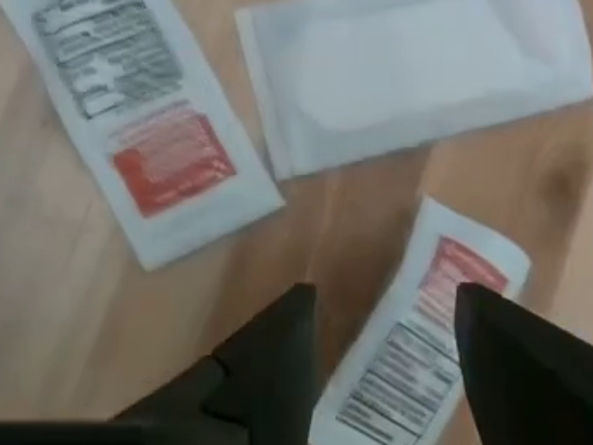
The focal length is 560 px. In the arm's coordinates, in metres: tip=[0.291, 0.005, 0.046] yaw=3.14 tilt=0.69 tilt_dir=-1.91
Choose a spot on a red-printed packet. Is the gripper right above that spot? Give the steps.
Red-printed packet: pixel (414, 352)
Where the gripper would land: (364, 322)
Error right in the picture ≈ 0.012 m
Error up in the picture ≈ -0.007 m
Picture right, in the arm's axes = (cos(yaw), sin(yaw)) = (cos(3.14), sin(3.14)) = (-1.000, 0.002)
Picture up, in the arm's axes = (-sin(yaw), cos(yaw)) = (-0.002, -1.000)
Move = error right · picture right + error up · picture up = 0.012 · (-1.000, 0.002) + (-0.007) · (-0.002, -1.000) = (-0.012, 0.007) m
Target = tip + move = (0.291, 0.005) + (-0.012, 0.007) = (0.279, 0.012) m
Length of the move = √((-0.012)² + 0.007²) = 0.014 m
Lined up (within 0.02 m)? 0.014 < 0.02, so yes
